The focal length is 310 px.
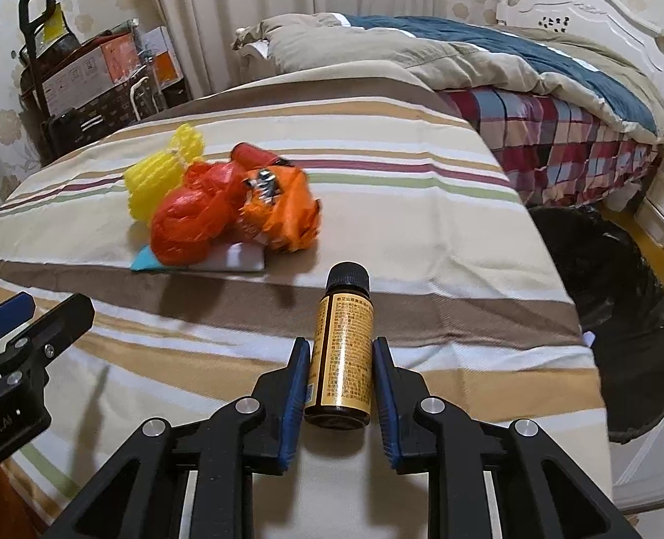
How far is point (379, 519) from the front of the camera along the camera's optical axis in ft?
0.28

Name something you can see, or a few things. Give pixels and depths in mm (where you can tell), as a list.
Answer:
- orange wrapper (286, 212): 143 mm
- small brown bottle (343, 343): 109 mm
- striped bedspread (416, 208): 186 mm
- black-lined trash bin (628, 309)
- rumpled quilt (467, 57): 373 mm

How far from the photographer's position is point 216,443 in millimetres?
62

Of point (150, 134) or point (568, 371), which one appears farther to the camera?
point (150, 134)

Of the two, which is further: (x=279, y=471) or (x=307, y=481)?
(x=307, y=481)

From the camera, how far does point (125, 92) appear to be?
2.524 feet

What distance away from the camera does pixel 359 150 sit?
0.24 metres

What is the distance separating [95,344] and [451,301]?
197 millimetres

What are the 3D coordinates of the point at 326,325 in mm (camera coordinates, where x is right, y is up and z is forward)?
(-2, -21, 116)

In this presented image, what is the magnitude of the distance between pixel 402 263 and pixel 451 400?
75 mm

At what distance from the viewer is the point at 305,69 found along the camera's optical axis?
17.14 inches

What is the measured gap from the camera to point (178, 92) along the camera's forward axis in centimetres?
140.9

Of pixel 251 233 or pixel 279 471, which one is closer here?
pixel 279 471

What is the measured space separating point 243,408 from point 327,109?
30.0 cm

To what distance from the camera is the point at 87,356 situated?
132 mm

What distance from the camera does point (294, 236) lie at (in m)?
0.14

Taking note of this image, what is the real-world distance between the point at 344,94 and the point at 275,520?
1.178 feet

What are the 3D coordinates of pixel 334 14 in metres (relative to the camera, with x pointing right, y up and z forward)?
(0.000, 0.909, 0.827)
